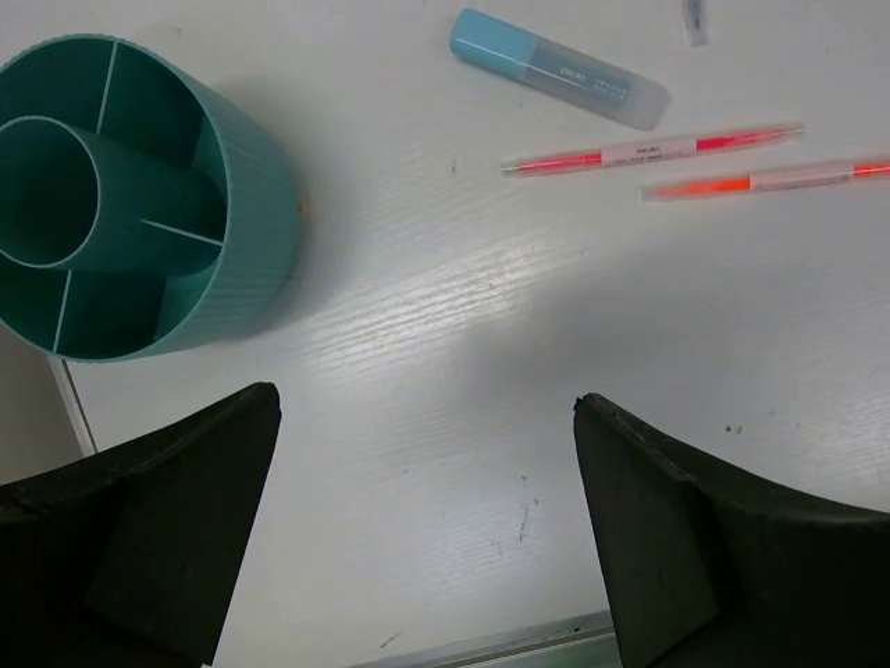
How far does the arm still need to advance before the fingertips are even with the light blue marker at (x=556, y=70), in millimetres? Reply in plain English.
Looking down the gripper's axis, the fingertips are behind the light blue marker at (x=556, y=70) by 208 millimetres.
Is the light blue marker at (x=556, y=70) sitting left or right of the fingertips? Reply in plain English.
In the photo, the light blue marker at (x=556, y=70) is found to the right of the gripper.
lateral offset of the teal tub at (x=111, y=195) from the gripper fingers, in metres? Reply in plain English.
Measured left/right from the fingertips, the teal tub at (x=111, y=195) sits 0.132 metres to the left.
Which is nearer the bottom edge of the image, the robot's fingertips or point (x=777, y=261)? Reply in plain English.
The robot's fingertips are nearer the bottom of the image than point (x=777, y=261).
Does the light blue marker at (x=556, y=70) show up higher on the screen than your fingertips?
Yes.
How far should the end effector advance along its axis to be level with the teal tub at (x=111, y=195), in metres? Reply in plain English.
To be level with the teal tub at (x=111, y=195), the gripper must still advance 0.104 metres.
